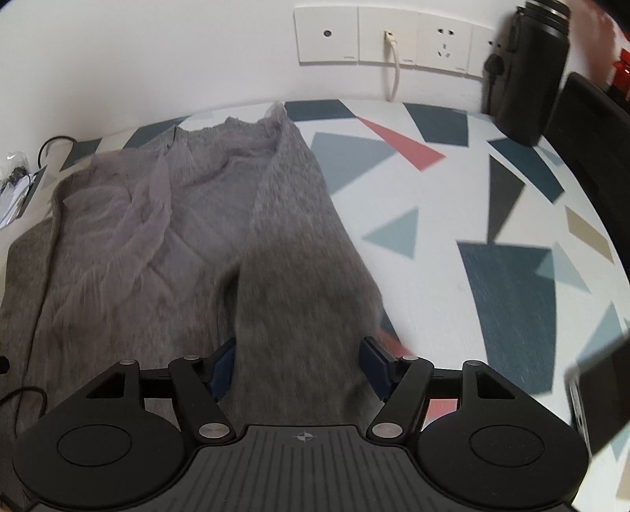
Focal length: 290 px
From the camera, how far is the point at <223, 162>?
302 millimeters
Please compute the straight-line distance between the point at <410, 458> and the patterned table at <492, 236>.
255 millimeters
the patterned table at <492, 236> vs the point at <262, 504>, which is further away
the patterned table at <492, 236>
How far is the point at <391, 174> from me, looking through this camera?
284 millimeters
Is the point at <189, 144> further back in the scene than the point at <199, 192>? True or false?
true
The point at <484, 153> — depth?
299 millimeters
